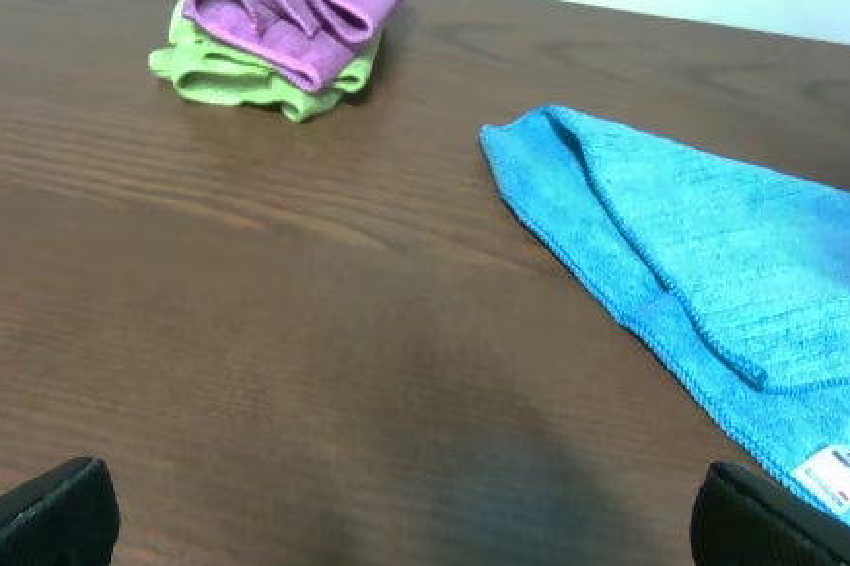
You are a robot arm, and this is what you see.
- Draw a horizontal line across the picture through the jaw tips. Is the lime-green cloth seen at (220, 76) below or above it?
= above
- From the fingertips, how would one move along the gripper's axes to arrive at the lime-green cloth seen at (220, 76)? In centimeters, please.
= left: 10.6, up: 1.1, forward: 31.9
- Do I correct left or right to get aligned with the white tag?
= right
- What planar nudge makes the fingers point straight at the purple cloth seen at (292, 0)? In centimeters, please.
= left: 6.1, up: 5.2
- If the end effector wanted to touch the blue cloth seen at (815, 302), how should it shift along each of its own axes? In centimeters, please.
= right: 21.6, down: 8.5, forward: 21.3
